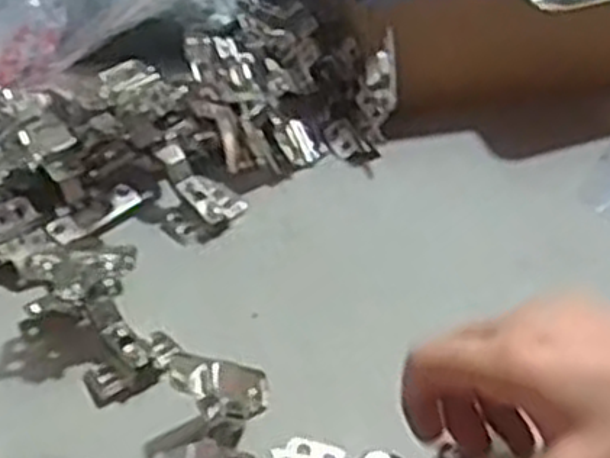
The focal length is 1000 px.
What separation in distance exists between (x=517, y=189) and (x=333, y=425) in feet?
0.697

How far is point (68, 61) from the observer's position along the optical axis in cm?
78.3

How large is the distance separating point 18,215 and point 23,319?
6.8 centimetres

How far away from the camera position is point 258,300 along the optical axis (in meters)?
0.587

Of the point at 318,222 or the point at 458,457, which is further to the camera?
the point at 318,222

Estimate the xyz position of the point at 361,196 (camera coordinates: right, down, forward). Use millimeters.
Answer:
(37, -21, 644)

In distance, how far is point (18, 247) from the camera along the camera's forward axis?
2.079 feet

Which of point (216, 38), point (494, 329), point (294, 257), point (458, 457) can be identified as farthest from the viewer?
point (216, 38)

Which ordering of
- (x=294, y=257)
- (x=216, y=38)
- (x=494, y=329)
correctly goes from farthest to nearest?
(x=216, y=38), (x=294, y=257), (x=494, y=329)

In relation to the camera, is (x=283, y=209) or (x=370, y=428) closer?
(x=370, y=428)

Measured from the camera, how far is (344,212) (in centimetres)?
63.1

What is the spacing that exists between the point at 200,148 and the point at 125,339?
0.182 m

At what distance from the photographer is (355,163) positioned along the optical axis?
26.98 inches

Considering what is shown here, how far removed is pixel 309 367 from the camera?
541 mm

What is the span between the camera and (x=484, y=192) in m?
0.633

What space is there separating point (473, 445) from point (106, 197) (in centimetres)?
30.9

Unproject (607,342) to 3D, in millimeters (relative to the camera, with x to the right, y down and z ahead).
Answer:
(125, 47, 408)

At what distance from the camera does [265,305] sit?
1.910 feet

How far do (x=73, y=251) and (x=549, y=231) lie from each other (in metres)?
0.285

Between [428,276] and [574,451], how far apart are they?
0.199 metres

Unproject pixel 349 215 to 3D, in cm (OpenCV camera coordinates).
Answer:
(2.9, -0.9, 62.7)

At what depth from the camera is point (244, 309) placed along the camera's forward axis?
58.5 centimetres
